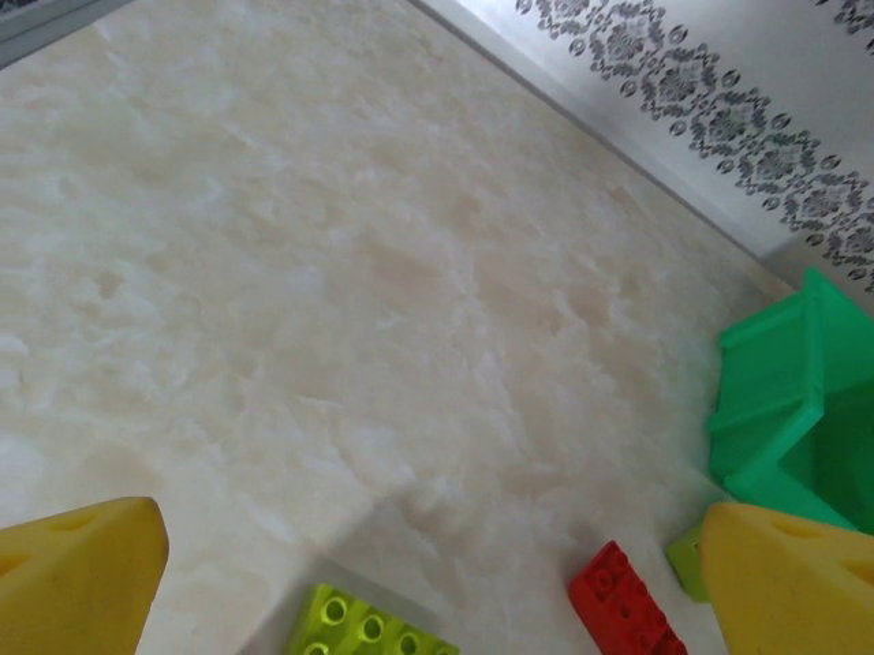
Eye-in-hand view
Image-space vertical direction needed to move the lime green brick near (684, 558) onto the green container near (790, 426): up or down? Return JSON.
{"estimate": "up"}

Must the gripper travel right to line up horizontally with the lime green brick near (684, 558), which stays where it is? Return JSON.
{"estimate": true}

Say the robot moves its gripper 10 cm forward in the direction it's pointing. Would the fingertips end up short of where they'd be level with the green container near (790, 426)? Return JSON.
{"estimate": true}

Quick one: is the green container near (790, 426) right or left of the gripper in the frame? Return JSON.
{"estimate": "right"}

